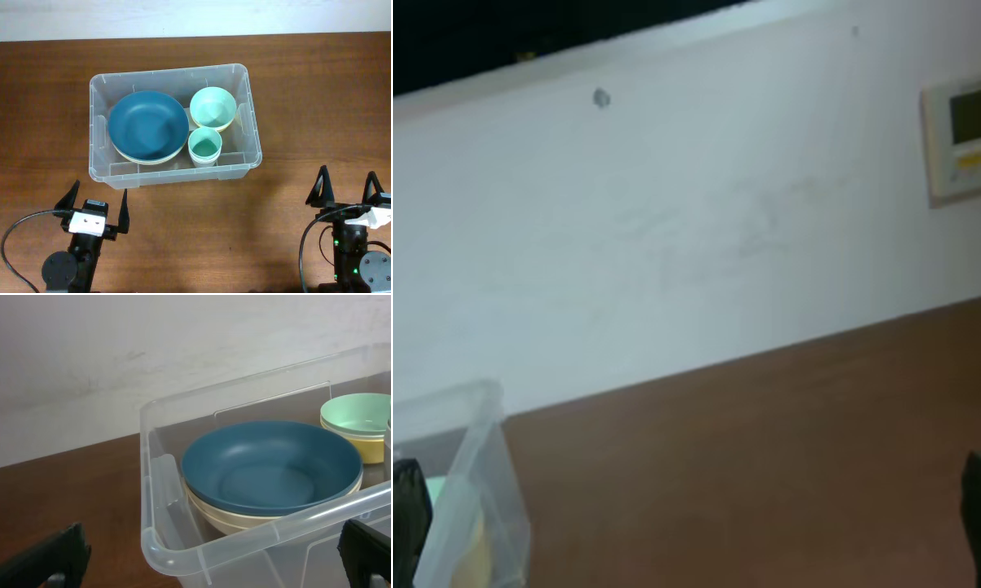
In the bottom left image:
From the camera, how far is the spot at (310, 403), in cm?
approximately 41.0 centimetres
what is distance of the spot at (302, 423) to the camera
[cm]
approximately 37.0 centimetres
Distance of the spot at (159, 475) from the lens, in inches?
approximately 9.8 inches
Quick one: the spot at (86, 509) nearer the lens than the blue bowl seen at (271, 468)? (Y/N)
N
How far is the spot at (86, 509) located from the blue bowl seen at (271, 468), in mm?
approximately 288 millimetres
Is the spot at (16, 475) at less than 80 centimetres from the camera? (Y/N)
Y
